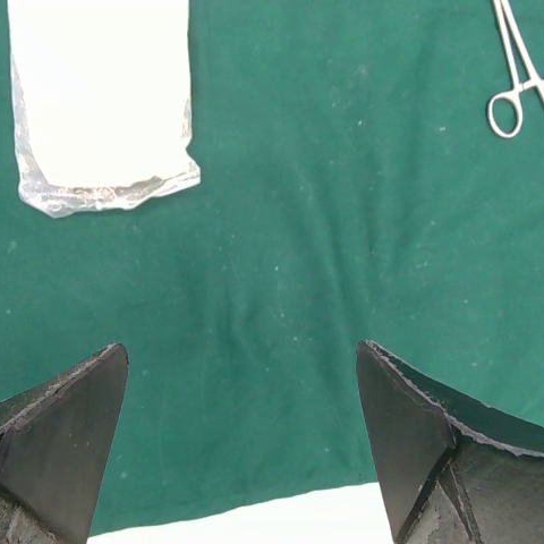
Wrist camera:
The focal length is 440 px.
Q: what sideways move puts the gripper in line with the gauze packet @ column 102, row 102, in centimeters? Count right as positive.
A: -7.4
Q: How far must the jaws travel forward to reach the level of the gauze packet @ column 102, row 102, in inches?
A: 5.2
